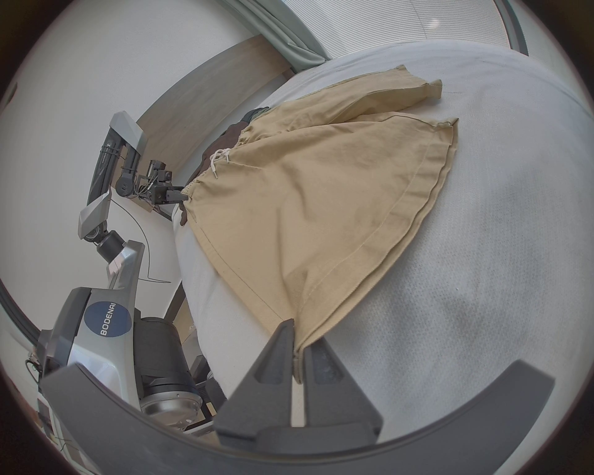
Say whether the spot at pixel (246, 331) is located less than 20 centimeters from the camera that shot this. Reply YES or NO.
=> YES
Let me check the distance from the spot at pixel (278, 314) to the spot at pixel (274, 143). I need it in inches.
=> I'd say 9.4 inches.
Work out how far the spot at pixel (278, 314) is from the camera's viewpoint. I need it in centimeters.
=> About 12.1 centimeters from the camera.
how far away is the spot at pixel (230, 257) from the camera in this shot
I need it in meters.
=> The spot at pixel (230, 257) sits about 0.183 meters away.
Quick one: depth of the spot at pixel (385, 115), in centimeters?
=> The camera is 14.4 centimeters from the spot at pixel (385, 115).
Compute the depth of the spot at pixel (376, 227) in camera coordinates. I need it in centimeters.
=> That's 10.4 centimeters.
